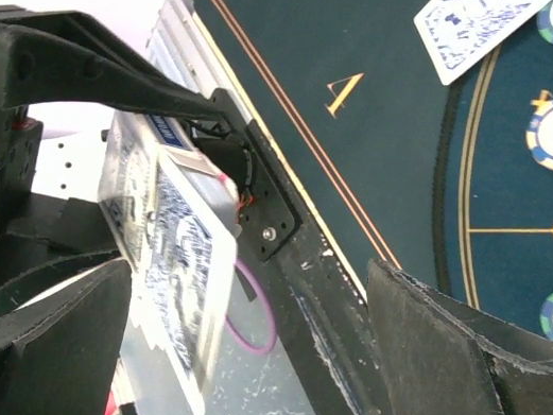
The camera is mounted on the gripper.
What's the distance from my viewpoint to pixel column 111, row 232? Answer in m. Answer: Estimated at 0.217 metres.
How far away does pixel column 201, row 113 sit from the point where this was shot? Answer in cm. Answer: That's 20.8 centimetres.
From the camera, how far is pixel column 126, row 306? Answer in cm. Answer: The depth is 13.9 centimetres.
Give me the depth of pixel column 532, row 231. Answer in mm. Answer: 283 millimetres or so.
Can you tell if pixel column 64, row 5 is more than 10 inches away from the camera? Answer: yes
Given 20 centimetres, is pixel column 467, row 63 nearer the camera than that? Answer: no
